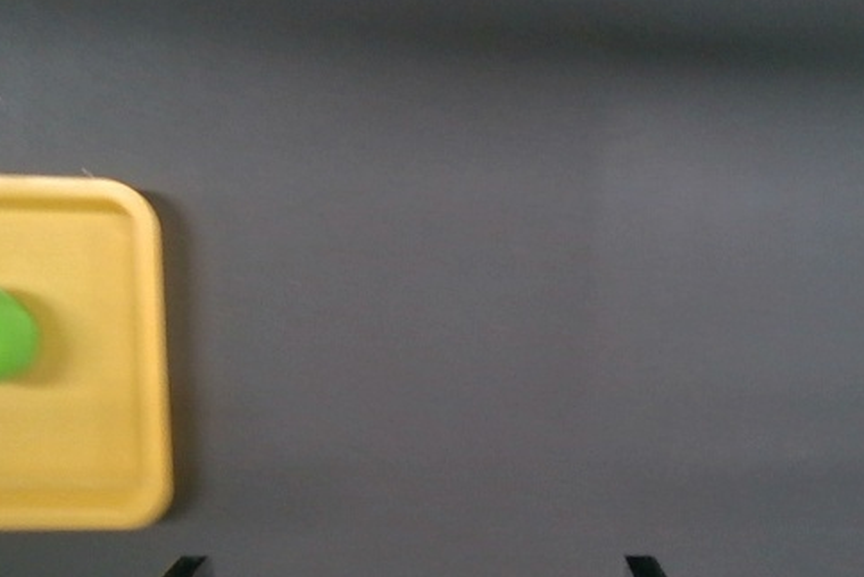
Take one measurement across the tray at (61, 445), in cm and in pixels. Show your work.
True size ≈ 26.8 cm
Edges: (22, 177), (22, 527)
Size in pixels = 527 − 177 = 350 px
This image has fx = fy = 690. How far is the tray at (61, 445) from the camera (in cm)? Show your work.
Distance from the camera = focal length × true size / size in pixels = 690 × 26.8 / 350 = 52.8 cm
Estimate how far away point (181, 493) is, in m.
0.56
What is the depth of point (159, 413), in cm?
51.7
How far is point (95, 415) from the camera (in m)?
0.54
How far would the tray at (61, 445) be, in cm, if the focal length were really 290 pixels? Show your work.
Distance from the camera = focal length × true size / size in pixels = 290 × 26.8 / 350 = 22.2 cm
